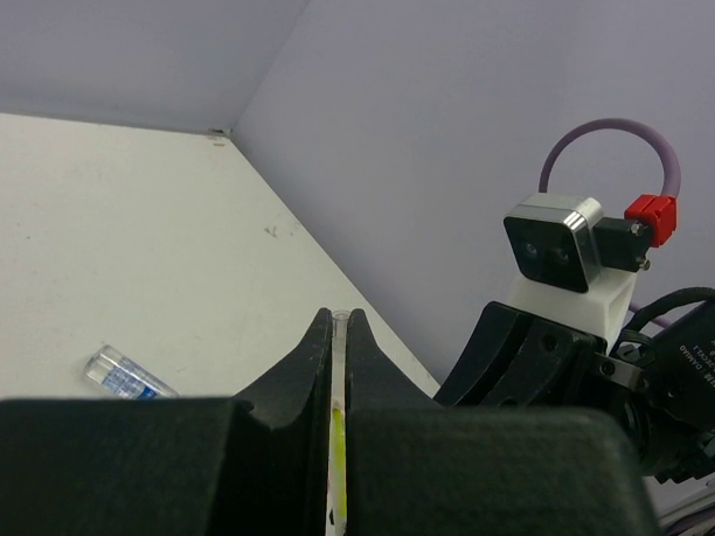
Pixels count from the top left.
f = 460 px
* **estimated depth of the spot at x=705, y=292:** 23.7 centimetres
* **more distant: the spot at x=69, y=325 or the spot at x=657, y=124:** The spot at x=657, y=124
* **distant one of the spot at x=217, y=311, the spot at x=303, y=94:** The spot at x=303, y=94
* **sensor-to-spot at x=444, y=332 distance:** 82.0 centimetres
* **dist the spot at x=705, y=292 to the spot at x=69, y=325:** 51.8 centimetres
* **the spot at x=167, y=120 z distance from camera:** 83.9 centimetres
